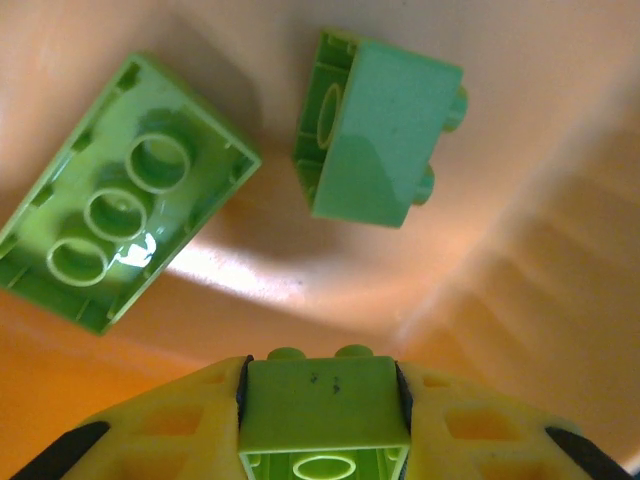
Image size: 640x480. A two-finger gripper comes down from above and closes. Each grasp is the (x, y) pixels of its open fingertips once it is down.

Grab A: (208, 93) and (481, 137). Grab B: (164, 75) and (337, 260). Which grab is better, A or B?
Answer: A

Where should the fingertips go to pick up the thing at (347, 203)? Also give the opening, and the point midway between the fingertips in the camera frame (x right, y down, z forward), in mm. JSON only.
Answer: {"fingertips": [[257, 94], [445, 137]], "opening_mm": 46, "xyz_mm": [9, -28, 90]}

